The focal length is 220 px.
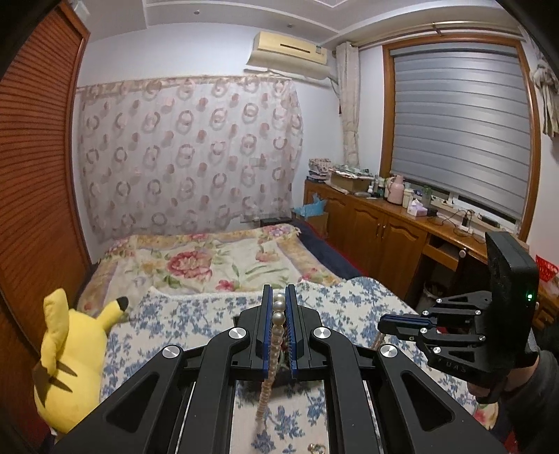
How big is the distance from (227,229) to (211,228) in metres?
0.176

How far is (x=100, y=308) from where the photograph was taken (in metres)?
0.615

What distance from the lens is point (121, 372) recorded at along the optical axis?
0.245 m

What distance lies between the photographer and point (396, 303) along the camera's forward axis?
476mm

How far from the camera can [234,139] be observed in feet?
6.286

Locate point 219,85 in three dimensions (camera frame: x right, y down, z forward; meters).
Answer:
(-0.574, -1.454, 1.624)

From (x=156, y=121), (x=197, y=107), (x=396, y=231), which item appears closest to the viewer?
(x=396, y=231)

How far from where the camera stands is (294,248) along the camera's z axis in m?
1.353

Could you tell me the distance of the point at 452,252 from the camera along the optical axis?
1068 mm

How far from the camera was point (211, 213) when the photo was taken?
6.926 feet

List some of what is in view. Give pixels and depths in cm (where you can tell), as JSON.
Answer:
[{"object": "patterned curtain", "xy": [189, 154], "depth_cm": 178.7}, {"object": "yellow plush toy", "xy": [70, 356]}, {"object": "flowered quilt", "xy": [217, 258], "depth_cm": 119.0}, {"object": "pearl necklace", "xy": [279, 318]}, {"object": "blue floral bedspread", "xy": [182, 314]}, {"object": "small gold ring", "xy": [316, 448]}]

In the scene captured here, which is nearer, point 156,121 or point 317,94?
point 156,121

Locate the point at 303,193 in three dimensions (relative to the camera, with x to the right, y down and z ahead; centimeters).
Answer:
(27.5, -51.1, 247.5)

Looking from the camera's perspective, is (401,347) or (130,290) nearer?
(401,347)

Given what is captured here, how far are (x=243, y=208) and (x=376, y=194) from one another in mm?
1344

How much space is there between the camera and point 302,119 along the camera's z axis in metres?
2.092

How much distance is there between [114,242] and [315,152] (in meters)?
2.429

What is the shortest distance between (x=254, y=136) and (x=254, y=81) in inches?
23.45
